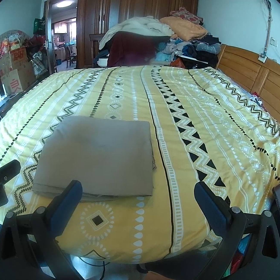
estimated depth of the surface at (129,98) (cm): 68
nearest pick (the surface at (62,56), the surface at (156,86)): surface at (156,86)
line length the surface at (149,118) to the surface at (151,220) (cm): 41
deeper of the surface at (64,136) and the surface at (149,118): surface at (149,118)
camera proximity the surface at (151,220) vs the surface at (203,119): surface at (151,220)
distance the surface at (129,98) to the surface at (62,56) (cm): 524
